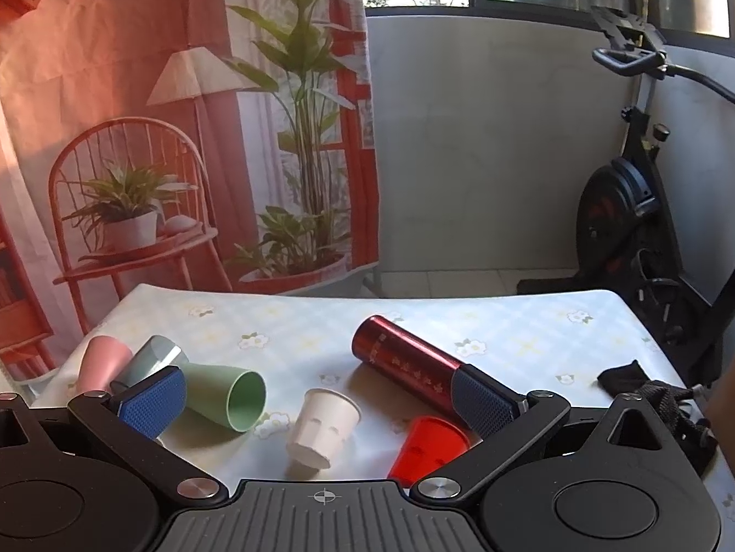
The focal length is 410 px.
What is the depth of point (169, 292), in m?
0.732
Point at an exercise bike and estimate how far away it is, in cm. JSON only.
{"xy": [626, 236], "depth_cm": 93.3}
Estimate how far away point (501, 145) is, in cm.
130.5
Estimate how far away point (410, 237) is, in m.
1.531
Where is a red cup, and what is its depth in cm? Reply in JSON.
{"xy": [434, 441], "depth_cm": 33.7}
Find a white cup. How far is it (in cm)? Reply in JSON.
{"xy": [327, 419], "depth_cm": 37.7}
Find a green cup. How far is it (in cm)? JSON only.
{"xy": [227, 395], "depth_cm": 39.9}
